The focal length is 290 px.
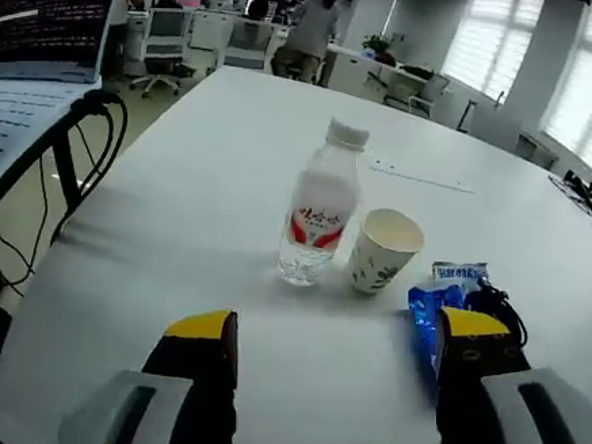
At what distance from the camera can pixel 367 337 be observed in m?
0.269

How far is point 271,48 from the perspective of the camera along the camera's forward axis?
2315mm

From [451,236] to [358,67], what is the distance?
121.54 inches

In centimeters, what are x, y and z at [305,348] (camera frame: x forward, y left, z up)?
(24.8, -0.6, -11.8)

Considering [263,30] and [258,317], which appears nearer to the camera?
[258,317]

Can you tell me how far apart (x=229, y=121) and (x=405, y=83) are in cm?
340.0

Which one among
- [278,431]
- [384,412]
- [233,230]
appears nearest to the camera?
[278,431]

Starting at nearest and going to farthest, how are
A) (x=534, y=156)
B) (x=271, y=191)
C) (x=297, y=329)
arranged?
(x=297, y=329), (x=271, y=191), (x=534, y=156)

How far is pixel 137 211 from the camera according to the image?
0.322 meters

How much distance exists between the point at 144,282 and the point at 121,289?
27 mm

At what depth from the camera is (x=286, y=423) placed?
19.0cm

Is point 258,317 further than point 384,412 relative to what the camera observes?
Yes

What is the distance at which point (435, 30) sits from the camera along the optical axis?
13.305 feet

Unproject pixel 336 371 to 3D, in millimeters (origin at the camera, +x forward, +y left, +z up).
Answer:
(235, -32, -138)

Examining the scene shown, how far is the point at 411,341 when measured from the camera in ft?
0.889

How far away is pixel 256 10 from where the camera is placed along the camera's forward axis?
1.959 meters

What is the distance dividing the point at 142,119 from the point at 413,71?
3292mm

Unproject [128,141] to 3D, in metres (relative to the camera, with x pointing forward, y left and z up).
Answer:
(1.752, 1.236, 0.529)

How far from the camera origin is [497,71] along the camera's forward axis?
8.976ft

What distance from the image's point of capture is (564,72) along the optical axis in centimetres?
162.6

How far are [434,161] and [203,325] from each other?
745 mm

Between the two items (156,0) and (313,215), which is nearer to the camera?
(313,215)

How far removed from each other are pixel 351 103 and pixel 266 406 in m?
0.948
